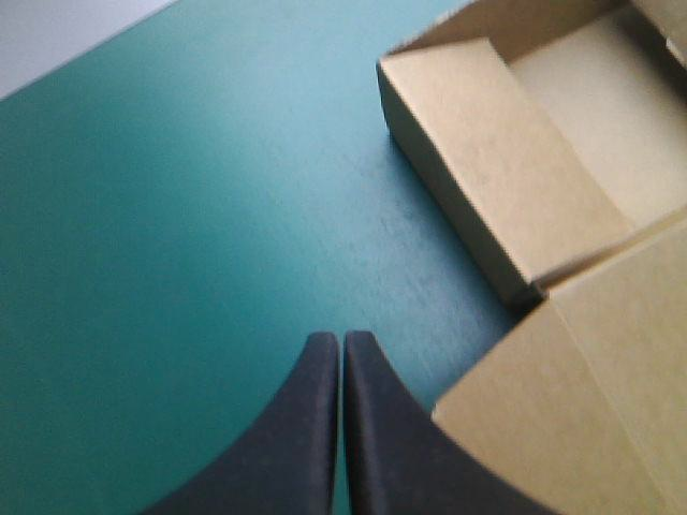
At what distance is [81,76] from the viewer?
0.48 meters

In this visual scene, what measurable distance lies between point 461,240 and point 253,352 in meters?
0.17

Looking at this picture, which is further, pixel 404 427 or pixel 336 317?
pixel 336 317

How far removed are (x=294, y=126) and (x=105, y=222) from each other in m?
0.17

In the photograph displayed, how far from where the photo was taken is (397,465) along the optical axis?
0.07m

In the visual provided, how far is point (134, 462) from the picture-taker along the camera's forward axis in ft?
1.21

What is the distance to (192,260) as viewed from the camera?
0.41 meters

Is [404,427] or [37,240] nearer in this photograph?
[404,427]

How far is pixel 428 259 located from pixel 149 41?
1.043ft

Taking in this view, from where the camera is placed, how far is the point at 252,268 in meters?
0.41

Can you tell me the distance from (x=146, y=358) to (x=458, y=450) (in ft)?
1.18

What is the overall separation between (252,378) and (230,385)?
0.055 feet

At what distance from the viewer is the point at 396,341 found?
37.5 centimetres

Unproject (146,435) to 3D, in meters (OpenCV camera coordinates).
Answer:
(-0.134, 0.142, 0.373)

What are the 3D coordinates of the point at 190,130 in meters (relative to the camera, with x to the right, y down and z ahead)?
(-0.124, -0.085, 0.446)

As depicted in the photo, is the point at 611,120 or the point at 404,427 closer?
the point at 404,427

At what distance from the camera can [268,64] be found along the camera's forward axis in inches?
17.93

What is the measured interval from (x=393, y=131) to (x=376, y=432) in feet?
1.13

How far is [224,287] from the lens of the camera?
40.2 cm

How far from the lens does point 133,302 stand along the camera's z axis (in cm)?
40.4

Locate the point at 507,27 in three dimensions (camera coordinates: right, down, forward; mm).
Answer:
(116, -142, 371)
